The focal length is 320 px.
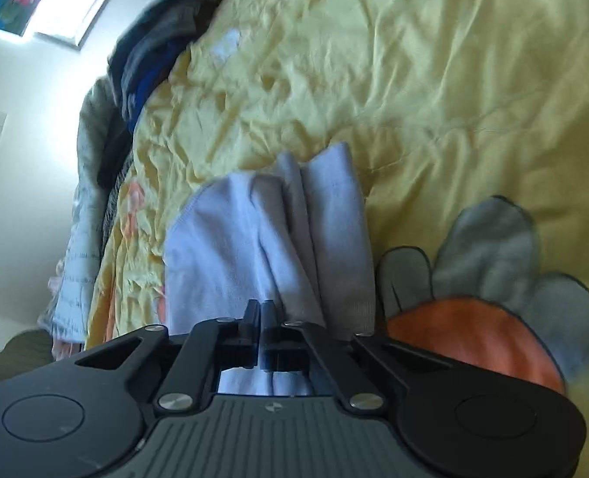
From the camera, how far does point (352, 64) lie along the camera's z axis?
0.179 meters

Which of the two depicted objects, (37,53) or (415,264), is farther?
(37,53)

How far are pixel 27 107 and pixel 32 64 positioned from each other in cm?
25.5

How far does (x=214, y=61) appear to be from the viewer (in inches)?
13.78

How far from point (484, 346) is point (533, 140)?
0.078 metres

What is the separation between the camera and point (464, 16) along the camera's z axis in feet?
0.400

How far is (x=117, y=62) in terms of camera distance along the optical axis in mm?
471

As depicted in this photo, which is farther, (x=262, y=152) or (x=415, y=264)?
(x=262, y=152)

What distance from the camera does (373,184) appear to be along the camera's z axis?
0.483ft

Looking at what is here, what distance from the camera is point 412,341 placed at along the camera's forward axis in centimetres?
11.7

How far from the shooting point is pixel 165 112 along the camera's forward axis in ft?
1.322

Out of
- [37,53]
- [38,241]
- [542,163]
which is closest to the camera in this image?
[542,163]

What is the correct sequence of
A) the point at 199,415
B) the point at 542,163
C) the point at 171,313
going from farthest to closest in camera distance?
the point at 171,313
the point at 542,163
the point at 199,415

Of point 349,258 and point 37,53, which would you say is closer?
point 349,258

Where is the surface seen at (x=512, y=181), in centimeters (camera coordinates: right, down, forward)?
(8.1, -2.1, 10.0)

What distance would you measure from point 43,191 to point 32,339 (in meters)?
0.896

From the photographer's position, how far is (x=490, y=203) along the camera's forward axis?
105 mm

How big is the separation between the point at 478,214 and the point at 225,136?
223mm

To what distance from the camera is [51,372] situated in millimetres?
55

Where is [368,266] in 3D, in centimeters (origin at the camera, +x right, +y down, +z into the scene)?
(2.9, 1.1, 12.6)

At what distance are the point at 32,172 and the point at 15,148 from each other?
7.37 inches

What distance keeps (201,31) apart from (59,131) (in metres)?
1.522

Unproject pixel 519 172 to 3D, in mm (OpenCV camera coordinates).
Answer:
(84, -24, 98)
